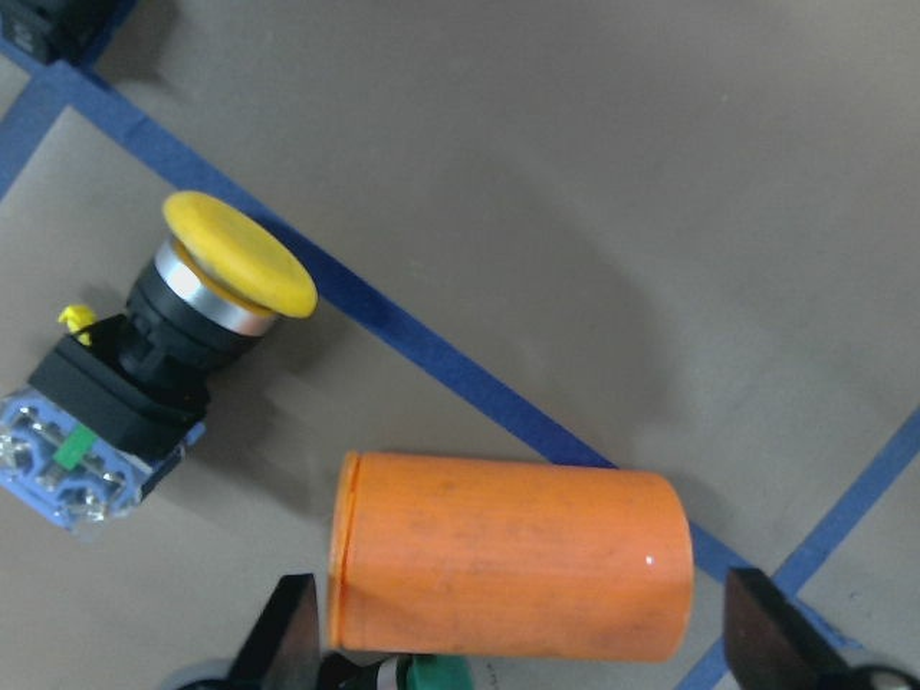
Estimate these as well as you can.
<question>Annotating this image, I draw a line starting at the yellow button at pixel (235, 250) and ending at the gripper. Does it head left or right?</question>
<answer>right</answer>
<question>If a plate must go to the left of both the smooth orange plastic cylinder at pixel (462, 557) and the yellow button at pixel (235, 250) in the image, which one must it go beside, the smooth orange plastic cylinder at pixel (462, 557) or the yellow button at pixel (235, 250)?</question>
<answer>the yellow button</answer>
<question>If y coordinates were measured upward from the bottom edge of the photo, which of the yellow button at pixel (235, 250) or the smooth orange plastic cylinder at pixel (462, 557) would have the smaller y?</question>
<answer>the smooth orange plastic cylinder</answer>
